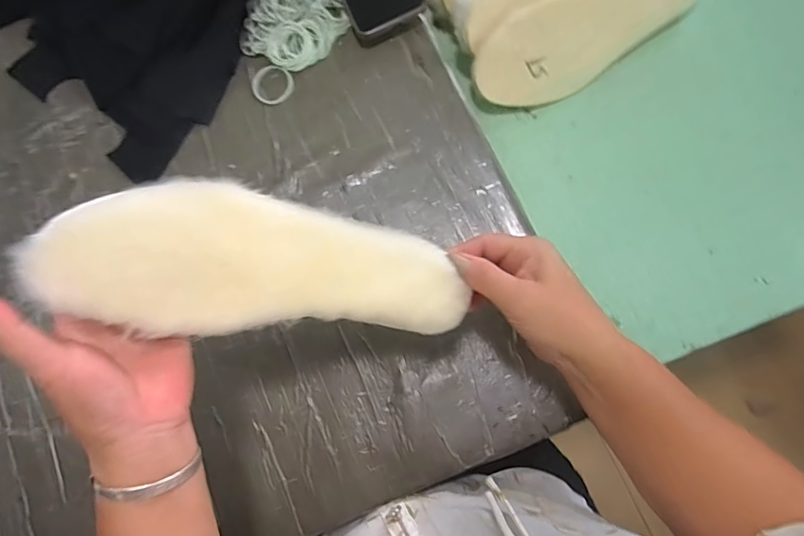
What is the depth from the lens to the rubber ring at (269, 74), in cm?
50.2
